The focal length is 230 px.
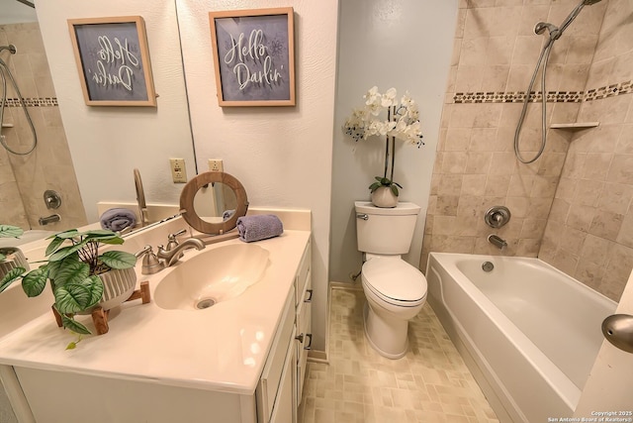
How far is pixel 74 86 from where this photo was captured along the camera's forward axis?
26.8 inches

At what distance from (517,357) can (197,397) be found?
124 centimetres

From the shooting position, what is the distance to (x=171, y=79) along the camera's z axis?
3.22 ft

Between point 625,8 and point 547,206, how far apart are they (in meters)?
1.11

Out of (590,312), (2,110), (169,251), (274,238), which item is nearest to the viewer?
(2,110)

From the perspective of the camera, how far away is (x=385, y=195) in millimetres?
1583

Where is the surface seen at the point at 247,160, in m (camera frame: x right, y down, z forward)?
(-0.33, -0.24, 1.11)

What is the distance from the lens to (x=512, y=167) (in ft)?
5.29

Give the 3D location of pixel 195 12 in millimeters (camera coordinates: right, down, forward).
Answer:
(-493, -809, 954)

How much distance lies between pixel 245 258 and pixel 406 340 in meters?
1.19

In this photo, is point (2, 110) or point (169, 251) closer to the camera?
point (2, 110)

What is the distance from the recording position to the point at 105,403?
463mm

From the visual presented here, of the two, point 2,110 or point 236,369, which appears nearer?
point 236,369

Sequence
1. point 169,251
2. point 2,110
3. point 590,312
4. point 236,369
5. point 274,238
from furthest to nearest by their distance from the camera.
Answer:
1. point 590,312
2. point 274,238
3. point 169,251
4. point 2,110
5. point 236,369

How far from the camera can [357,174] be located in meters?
1.76

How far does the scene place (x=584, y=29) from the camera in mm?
1377

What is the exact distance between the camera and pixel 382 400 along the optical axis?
1.17 meters

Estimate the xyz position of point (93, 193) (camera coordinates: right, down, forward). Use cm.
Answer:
(-70, -6, 73)

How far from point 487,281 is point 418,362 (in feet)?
2.76

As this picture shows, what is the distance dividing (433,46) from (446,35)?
0.30 feet

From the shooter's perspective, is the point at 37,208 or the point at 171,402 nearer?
the point at 171,402

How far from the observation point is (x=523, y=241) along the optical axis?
1.72 metres

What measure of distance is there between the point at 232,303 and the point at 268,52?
0.96 meters
